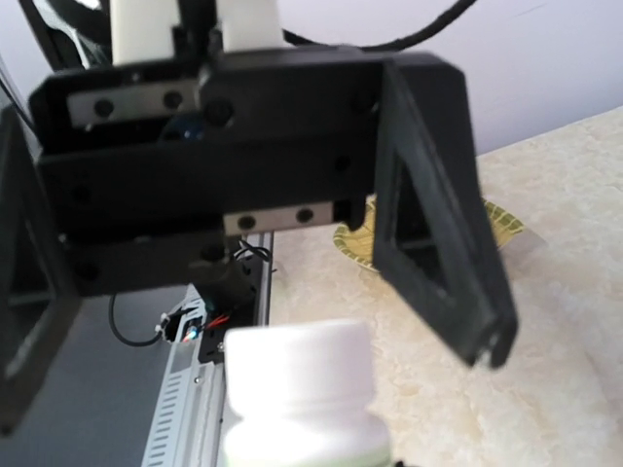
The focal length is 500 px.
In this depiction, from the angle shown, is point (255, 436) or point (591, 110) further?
point (591, 110)

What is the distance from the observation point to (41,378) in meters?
0.104

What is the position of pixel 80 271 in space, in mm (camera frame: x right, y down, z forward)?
(-68, 11, 142)

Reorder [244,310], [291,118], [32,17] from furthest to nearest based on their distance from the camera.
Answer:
[244,310]
[32,17]
[291,118]

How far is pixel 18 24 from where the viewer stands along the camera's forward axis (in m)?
0.645

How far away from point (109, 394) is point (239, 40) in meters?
0.544

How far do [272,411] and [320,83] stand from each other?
0.279 ft

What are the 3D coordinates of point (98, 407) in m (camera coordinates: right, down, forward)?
(-0.252, 0.211, 0.559)

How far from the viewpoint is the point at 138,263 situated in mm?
145

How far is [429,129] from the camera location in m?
0.110

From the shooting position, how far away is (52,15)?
1.267 feet

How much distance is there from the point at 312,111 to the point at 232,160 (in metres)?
0.029

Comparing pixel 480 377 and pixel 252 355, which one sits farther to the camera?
pixel 480 377

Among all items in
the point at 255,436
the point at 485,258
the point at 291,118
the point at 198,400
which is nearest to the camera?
the point at 255,436

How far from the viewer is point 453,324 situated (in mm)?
103

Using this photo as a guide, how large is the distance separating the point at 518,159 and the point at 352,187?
599 millimetres

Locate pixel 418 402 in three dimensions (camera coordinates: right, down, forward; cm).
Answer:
(9.6, 14.5, 40.9)

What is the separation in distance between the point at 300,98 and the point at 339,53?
0.022 metres

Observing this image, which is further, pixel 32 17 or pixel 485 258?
pixel 32 17

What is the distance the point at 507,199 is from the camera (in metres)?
0.604

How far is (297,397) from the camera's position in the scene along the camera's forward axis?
72 millimetres

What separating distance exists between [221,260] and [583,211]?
0.511 metres

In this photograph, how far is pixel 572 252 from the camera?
48.1cm
